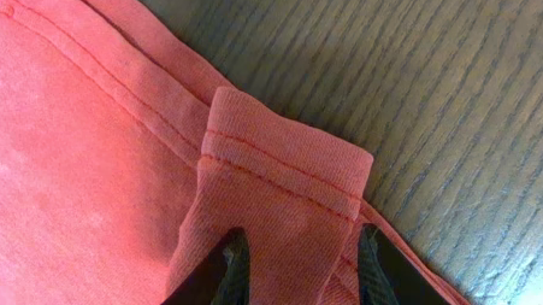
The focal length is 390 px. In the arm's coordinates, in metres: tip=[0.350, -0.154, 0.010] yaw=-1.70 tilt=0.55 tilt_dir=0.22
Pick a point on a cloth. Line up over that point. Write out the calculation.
Cloth: at (102, 157)
Where the gripper would land: (310, 246)
Error right in the image ≈ -0.073 m
Error up in the image ≈ 0.024 m
Image right, in the arm's axes = (cos(yaw), sin(yaw)) = (cos(-1.70), sin(-1.70)) = (-0.129, -0.992)
Image up, in the arm's axes = (-sin(yaw), cos(yaw)) = (0.992, -0.129)
Move = error right * image right + error up * image up = -0.073 * (-0.129, -0.992) + 0.024 * (0.992, -0.129) = (0.033, 0.069) m
Target = tip + move = (0.350, -0.154) + (0.033, 0.069) = (0.383, -0.085) m
Length of the move = sqrt(0.033^2 + 0.069^2) = 0.076 m
Already lined up (within 0.02 m)? 0.076 >= 0.02, so no
